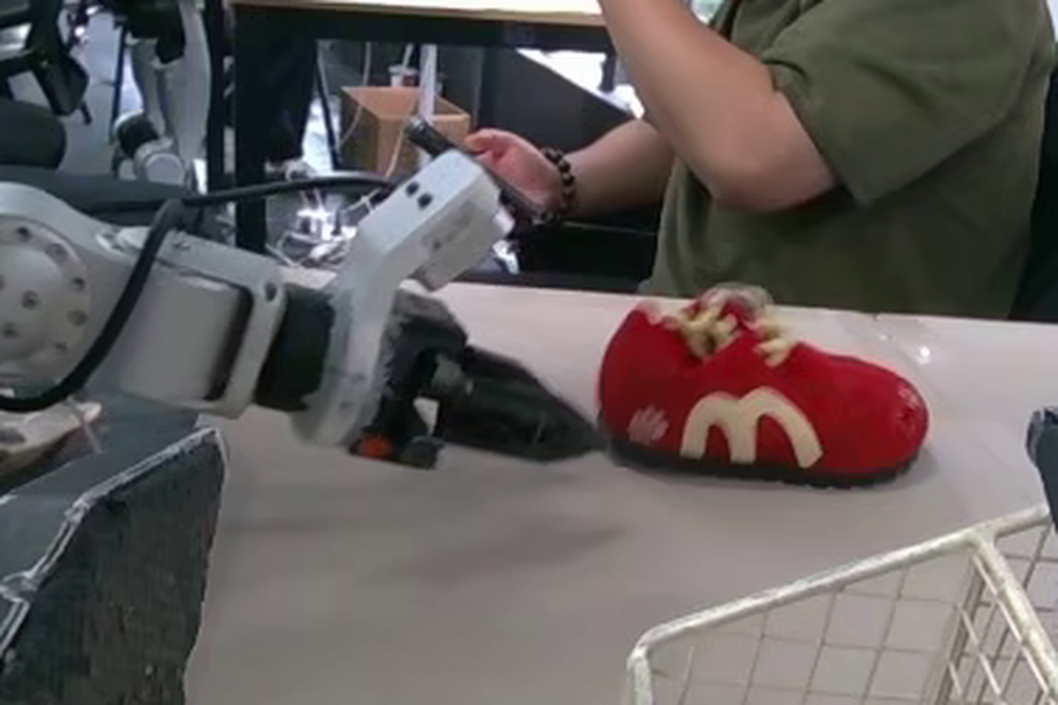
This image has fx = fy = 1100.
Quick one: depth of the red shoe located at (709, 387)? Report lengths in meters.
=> 0.476 m.
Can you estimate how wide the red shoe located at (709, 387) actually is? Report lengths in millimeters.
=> 73 mm.
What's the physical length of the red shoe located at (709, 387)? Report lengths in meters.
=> 0.148 m.
